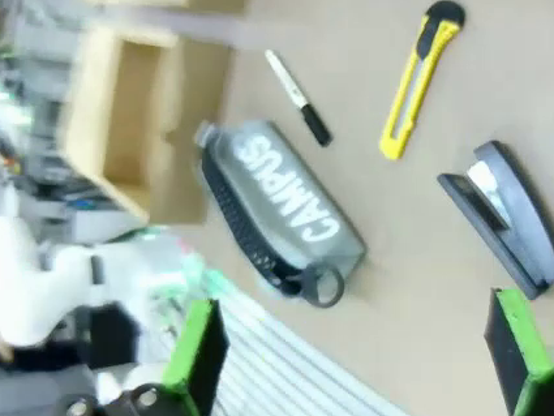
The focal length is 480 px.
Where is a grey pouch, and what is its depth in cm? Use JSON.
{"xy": [291, 230], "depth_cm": 44.0}
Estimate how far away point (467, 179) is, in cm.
36.9
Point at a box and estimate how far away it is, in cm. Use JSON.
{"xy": [146, 89], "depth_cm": 69.9}
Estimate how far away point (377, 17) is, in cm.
43.7
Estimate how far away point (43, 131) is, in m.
2.025
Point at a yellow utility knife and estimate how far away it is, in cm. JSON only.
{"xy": [445, 18], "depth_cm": 37.8}
